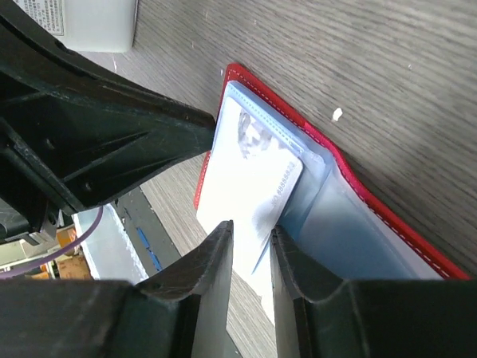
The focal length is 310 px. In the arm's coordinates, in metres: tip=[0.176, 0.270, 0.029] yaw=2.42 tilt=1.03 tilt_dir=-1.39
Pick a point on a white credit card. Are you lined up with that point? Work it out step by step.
White credit card: pixel (252, 175)
Spot straight below the gripper: (264, 224)
Gap right in the picture: about -0.008 m
Gap up in the picture: about 0.024 m
Picture right, in the arm's axes = (cos(yaw), sin(yaw)) = (cos(2.42), sin(2.42)) = (-0.751, 0.661)
Picture up, in the arm's axes = (-sin(yaw), cos(yaw)) = (-0.661, -0.751)
Move = gap right * picture right + gap up * picture up = -0.008 * (-0.751, 0.661) + 0.024 * (-0.661, -0.751) = (-0.010, -0.023) m
New position = tip + move = (0.176, 0.270) + (-0.010, -0.023) = (0.166, 0.247) m
Distance to move = sqrt((-0.010)^2 + (-0.023)^2) = 0.025 m
Lined up (within 0.02 m)? 0.025 >= 0.02, so no
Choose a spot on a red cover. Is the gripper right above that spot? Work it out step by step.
Red cover: pixel (238, 73)
Spot straight below the gripper: (264, 224)
Gap right in the picture: about -0.029 m
Gap up in the picture: about 0.071 m
Picture right, in the arm's axes = (cos(yaw), sin(yaw)) = (cos(2.42), sin(2.42)) = (-0.751, 0.661)
Picture up, in the arm's axes = (-sin(yaw), cos(yaw)) = (-0.661, -0.751)
Move = gap right * picture right + gap up * picture up = -0.029 * (-0.751, 0.661) + 0.071 * (-0.661, -0.751) = (-0.025, -0.072) m
New position = tip + move = (0.176, 0.270) + (-0.025, -0.072) = (0.151, 0.198) m
Distance to move = sqrt((-0.025)^2 + (-0.072)^2) = 0.076 m
Lined up (within 0.02 m)? 0.076 >= 0.02, so no
